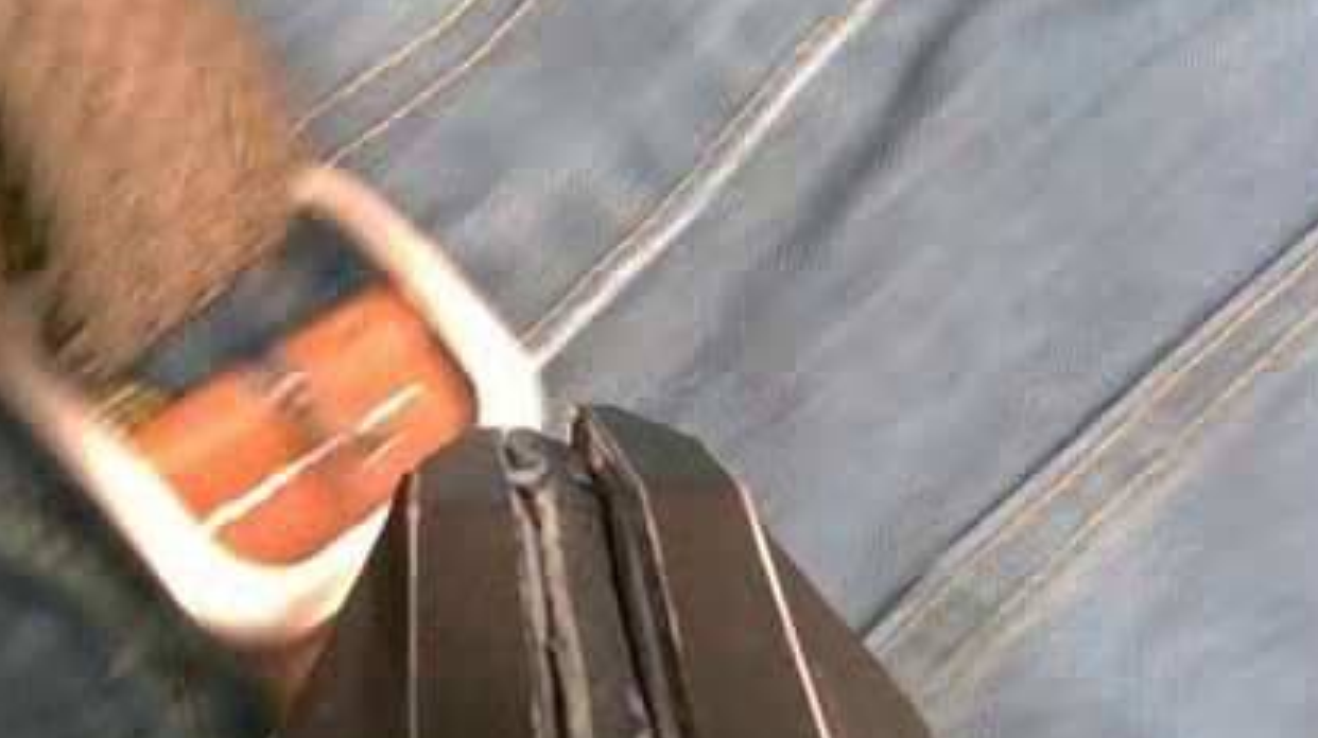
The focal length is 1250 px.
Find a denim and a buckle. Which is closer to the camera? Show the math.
Denim: at (947, 81), depth ≈ 17.2 cm
Buckle: at (253, 488), depth ≈ 12.1 cm
Depths: 12.1 < 17.2
Closer to the camera: buckle
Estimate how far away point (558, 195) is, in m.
0.154
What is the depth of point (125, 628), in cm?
13.0
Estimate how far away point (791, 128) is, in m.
0.165
